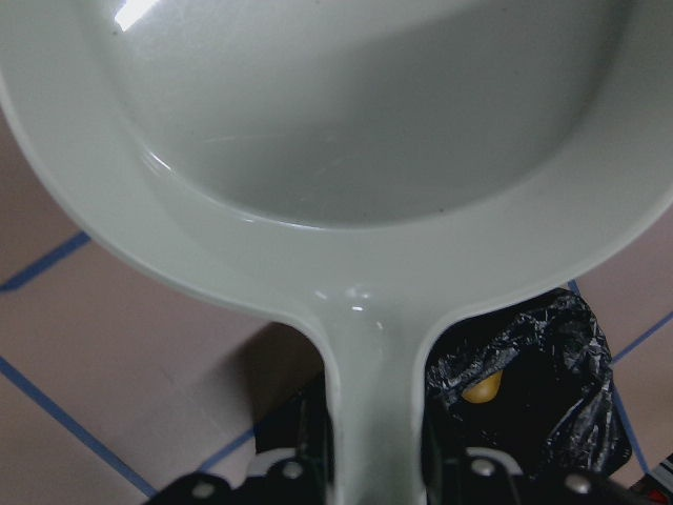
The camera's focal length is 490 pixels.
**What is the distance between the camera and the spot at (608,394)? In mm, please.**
443 mm.

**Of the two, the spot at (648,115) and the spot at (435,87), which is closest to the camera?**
The spot at (648,115).

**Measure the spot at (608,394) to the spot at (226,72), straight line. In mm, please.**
434 mm.

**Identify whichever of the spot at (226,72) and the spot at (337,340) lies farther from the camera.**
The spot at (226,72).

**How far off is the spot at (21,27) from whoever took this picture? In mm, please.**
141 mm.

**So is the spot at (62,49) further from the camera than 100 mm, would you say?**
Yes.

